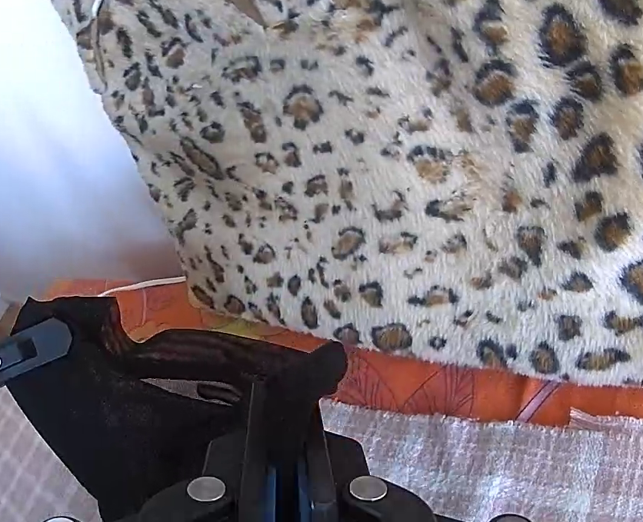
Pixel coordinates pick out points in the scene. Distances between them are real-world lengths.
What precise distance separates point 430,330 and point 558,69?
0.147 m

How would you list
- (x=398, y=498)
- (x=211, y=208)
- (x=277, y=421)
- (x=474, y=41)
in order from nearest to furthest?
(x=398, y=498), (x=277, y=421), (x=474, y=41), (x=211, y=208)

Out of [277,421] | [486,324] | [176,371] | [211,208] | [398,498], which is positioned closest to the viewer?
[398,498]

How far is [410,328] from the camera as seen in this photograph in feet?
0.823

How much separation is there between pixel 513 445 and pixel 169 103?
268 mm

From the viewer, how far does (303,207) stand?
0.263 meters

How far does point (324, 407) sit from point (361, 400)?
22 mm

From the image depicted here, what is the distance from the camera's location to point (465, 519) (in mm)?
191

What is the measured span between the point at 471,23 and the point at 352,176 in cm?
10.2

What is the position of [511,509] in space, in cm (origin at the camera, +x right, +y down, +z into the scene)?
(9.0, 11.2, 18.4)

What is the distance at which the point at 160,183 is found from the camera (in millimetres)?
323

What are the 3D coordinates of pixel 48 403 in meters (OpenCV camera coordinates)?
(-0.131, 0.069, 0.195)

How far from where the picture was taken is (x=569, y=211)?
174mm

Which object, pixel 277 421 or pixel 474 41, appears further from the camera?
pixel 474 41

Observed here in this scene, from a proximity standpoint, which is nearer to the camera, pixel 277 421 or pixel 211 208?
pixel 277 421

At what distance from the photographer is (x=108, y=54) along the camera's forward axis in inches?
10.24

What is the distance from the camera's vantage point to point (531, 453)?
197 millimetres

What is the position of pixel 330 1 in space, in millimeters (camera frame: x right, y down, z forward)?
(6, -113, 185)

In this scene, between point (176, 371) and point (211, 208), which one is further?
point (211, 208)

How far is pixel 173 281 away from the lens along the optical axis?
43.7 centimetres

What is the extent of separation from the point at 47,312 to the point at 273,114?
0.154 meters

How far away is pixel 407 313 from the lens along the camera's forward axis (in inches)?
9.83

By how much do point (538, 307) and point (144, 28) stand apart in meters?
0.259
